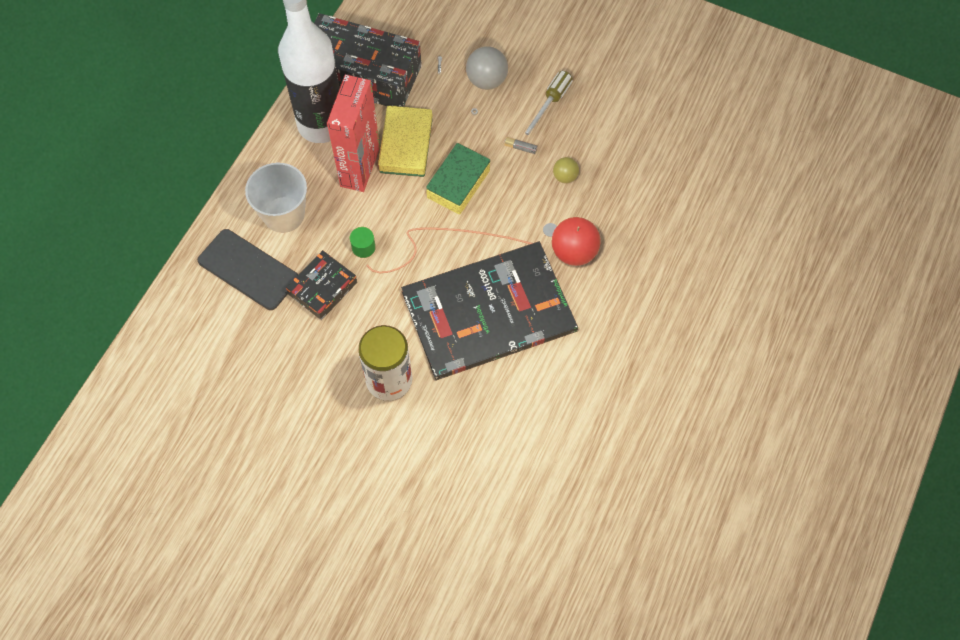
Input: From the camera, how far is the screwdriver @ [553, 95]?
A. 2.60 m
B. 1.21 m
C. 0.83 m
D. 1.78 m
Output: D
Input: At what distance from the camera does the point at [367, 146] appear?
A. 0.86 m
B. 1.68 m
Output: B
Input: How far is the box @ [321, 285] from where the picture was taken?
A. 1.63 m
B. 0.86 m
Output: A
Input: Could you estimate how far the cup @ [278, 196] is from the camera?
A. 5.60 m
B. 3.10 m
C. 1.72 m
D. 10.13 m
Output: C
